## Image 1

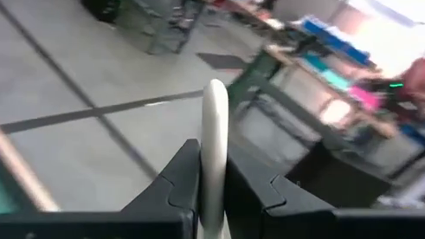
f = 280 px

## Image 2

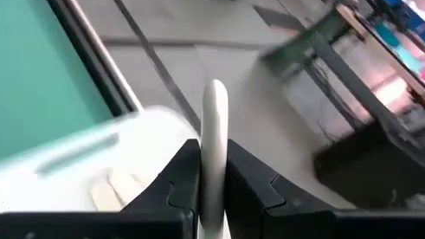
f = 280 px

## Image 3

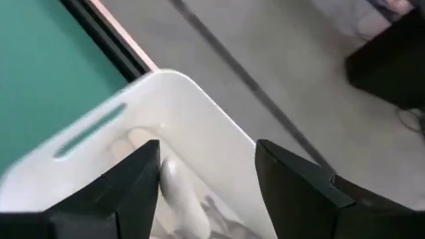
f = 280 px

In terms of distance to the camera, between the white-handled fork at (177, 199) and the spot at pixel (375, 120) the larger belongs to the spot at pixel (375, 120).
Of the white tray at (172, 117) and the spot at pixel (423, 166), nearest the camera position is the white tray at (172, 117).
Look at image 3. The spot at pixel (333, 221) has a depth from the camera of 7 centimetres.
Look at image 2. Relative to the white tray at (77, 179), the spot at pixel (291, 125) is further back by 219 centimetres.
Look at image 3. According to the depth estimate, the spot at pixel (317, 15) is 231 centimetres from the camera.
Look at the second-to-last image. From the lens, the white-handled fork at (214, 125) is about 9 centimetres away.
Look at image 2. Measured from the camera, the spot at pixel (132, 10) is 195 centimetres away.
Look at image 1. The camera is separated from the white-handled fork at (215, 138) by 9 centimetres.
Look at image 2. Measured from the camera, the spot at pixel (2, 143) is 19 centimetres away.
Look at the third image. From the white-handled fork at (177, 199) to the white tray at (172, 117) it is 13 centimetres.
